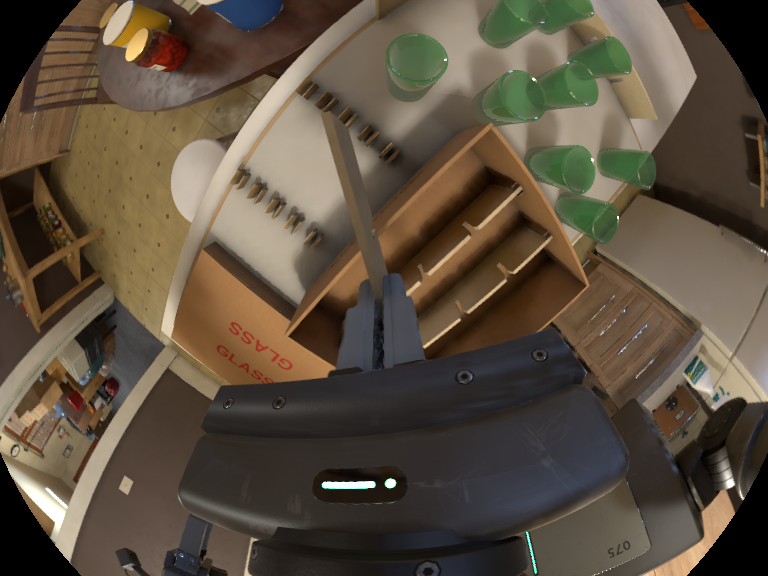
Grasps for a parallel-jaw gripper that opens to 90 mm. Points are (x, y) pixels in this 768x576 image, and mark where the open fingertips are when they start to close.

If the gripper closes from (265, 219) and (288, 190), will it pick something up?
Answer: Yes

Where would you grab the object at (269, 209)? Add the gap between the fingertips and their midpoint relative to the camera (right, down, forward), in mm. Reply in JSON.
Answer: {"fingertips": [[267, 221], [289, 191]], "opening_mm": 47, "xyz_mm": [-126, -96, 270]}

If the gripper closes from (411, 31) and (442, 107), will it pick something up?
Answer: Yes

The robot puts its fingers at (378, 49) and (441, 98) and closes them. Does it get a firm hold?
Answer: Yes

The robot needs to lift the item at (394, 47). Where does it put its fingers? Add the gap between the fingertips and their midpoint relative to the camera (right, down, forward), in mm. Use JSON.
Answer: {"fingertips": [[374, 60], [450, 83]], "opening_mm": 72, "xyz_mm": [26, -193, 163]}

